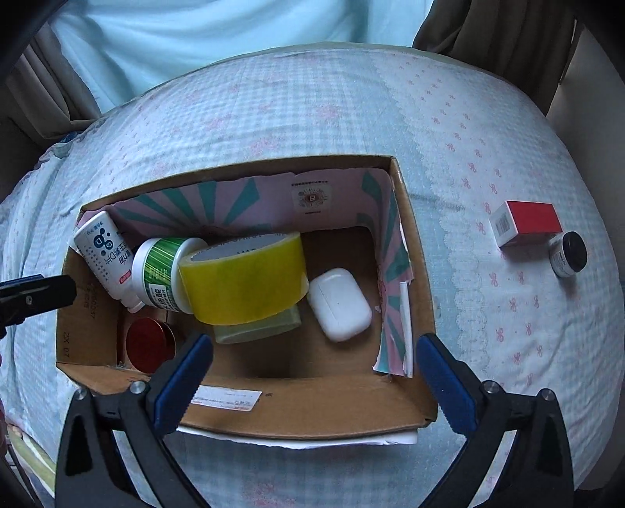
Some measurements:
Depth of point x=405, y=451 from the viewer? About 159 mm.
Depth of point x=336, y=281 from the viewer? About 193 mm.
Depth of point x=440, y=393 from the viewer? About 77 mm.
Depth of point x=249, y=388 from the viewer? About 162 mm.
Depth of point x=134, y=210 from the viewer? About 178 mm.
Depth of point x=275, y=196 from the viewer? About 178 mm.
